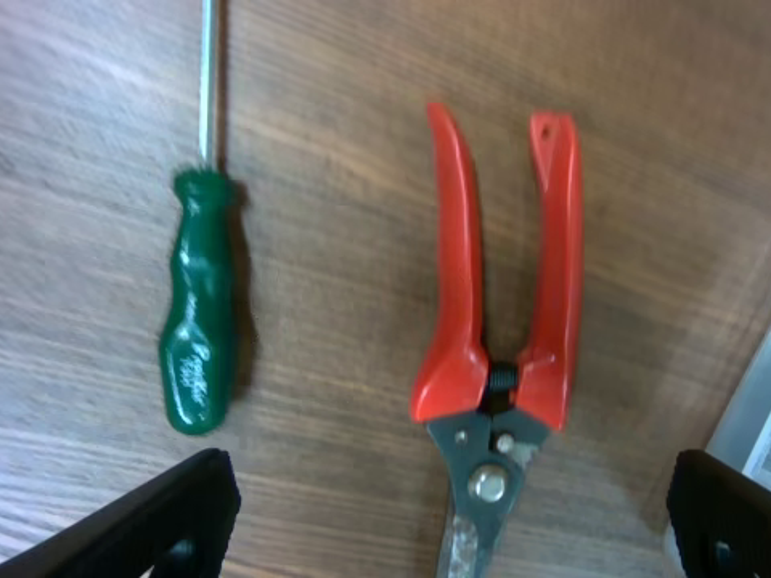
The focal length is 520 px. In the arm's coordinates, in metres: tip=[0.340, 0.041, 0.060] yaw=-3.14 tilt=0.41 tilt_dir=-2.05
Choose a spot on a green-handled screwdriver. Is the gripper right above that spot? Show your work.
Green-handled screwdriver: pixel (201, 336)
Going straight down, the gripper lands at: (413, 383)
Gap right in the image: about -0.057 m
Gap up in the image: about 0.017 m
Image right, in the arm's axes = (cos(yaw), sin(yaw)) = (cos(-3.14), sin(-3.14)) = (-1.000, -0.002)
Image up, in the arm's axes = (-sin(yaw), cos(yaw)) = (0.002, -1.000)
Move = gap right * image right + gap up * image up = -0.057 * (-1.000, -0.002) + 0.017 * (0.002, -1.000) = (0.057, -0.017) m
Target = tip + move = (0.340, 0.041) + (0.057, -0.017) = (0.397, 0.024) m
Distance to move = sqrt(0.057^2 + (-0.017)^2) = 0.059 m
Lined up (within 0.02 m)? 0.059 >= 0.02, so no
